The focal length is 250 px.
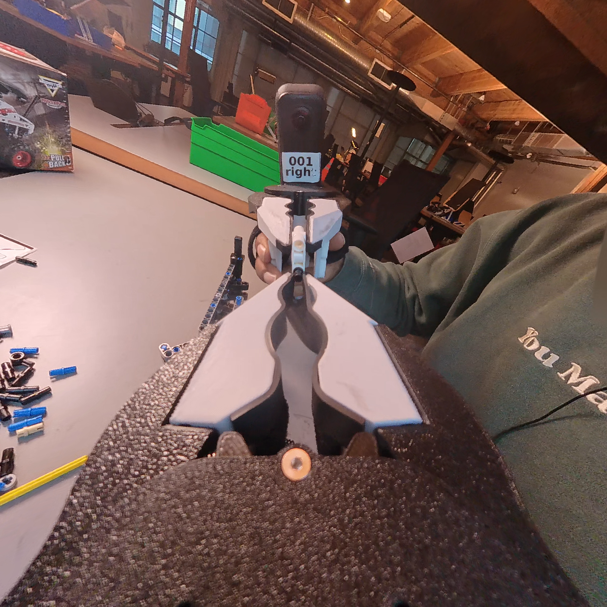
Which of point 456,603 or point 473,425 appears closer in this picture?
point 456,603

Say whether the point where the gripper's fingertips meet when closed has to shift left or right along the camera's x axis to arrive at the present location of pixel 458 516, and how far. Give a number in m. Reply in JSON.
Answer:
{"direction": "right", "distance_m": 0.028}

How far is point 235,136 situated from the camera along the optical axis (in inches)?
32.00

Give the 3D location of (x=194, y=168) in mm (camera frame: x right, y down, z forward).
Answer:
(-282, -350, 657)

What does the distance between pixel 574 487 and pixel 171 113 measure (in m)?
1.579

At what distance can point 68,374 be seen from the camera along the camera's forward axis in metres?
0.206

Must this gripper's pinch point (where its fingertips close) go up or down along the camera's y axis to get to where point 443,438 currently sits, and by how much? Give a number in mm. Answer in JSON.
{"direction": "down", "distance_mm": 47}

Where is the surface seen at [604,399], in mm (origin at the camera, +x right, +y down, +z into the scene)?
(209, 67, 177)

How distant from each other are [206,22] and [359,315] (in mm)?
6545

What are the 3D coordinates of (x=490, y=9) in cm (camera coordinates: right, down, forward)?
(203.0, -319.8, 276.9)

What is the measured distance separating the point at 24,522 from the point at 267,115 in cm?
333.6

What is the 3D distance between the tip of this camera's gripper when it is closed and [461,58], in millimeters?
6503

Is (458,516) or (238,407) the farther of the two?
(238,407)

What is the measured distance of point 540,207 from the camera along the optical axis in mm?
309

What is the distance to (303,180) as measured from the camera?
0.898ft

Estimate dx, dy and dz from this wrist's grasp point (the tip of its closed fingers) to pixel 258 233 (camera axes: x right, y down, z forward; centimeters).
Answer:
(-3.9, -4.6, 6.7)

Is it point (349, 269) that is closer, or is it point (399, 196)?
point (349, 269)

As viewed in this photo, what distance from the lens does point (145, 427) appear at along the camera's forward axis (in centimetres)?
6.2

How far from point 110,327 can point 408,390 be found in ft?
0.938

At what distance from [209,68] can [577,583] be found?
6428mm

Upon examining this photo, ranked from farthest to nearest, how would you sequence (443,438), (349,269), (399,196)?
(399,196), (349,269), (443,438)

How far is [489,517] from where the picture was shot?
4.8cm

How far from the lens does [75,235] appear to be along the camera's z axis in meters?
0.333

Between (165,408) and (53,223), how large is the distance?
16.34 inches

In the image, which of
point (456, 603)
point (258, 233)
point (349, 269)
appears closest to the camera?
point (456, 603)

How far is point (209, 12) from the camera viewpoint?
4.227 metres

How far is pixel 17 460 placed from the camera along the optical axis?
158 millimetres
